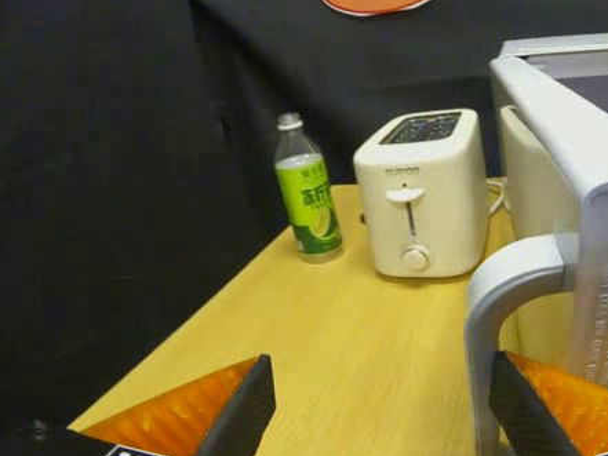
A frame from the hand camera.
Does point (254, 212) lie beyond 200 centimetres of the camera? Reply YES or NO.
NO
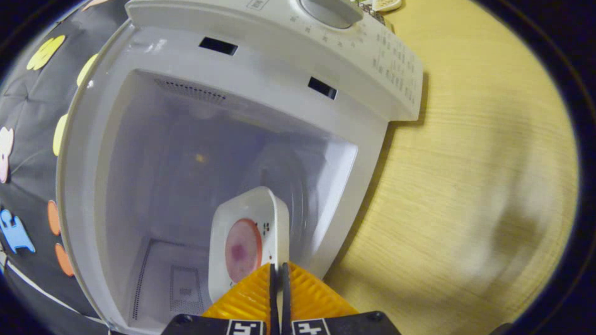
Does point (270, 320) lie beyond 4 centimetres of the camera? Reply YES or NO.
YES
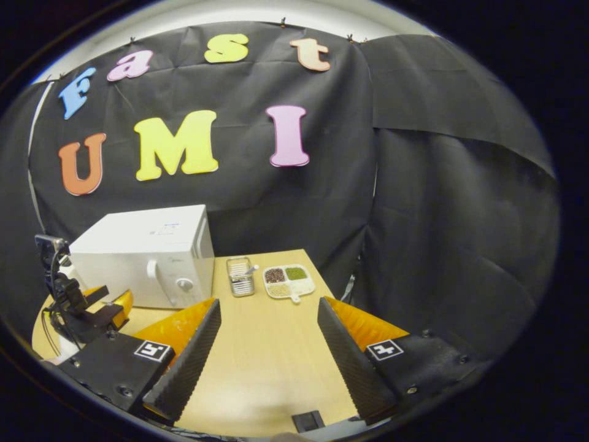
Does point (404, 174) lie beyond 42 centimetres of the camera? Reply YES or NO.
YES
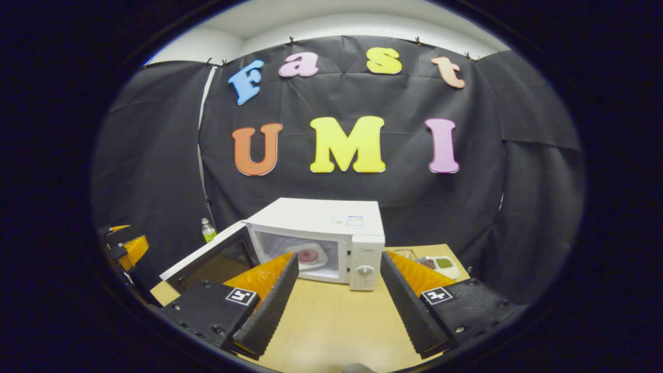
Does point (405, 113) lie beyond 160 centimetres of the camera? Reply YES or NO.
NO
